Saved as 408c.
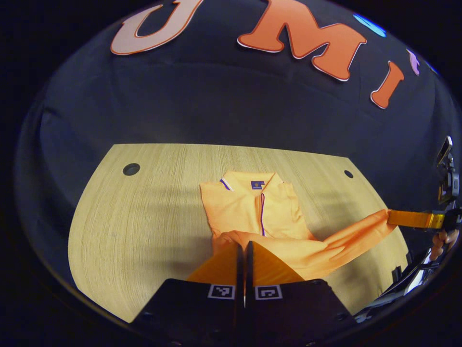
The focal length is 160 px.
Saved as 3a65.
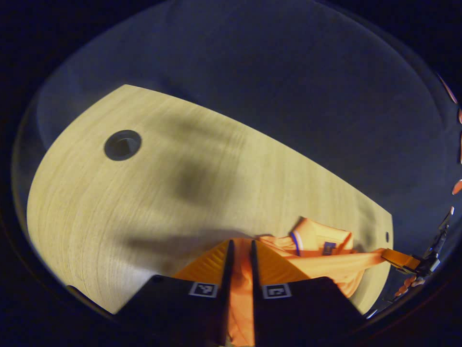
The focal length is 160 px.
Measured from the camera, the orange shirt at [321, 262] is 158 mm away.
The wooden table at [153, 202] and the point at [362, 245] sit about 436 mm from each other.
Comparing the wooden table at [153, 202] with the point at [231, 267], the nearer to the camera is the point at [231, 267].
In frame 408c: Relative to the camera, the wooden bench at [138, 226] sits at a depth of 274 mm.
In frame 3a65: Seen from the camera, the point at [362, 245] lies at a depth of 224 mm.
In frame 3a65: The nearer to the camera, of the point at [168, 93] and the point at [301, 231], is the point at [301, 231].
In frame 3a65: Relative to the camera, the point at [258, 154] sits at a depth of 249 mm.
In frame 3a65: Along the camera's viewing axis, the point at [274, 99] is 199 mm out.
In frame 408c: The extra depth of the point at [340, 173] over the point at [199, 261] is 288 mm.
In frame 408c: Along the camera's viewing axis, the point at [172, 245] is 260 mm out.
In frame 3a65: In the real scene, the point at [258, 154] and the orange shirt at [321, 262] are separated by 221 mm, point to point.
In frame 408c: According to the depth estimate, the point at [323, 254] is 182 mm from the camera.
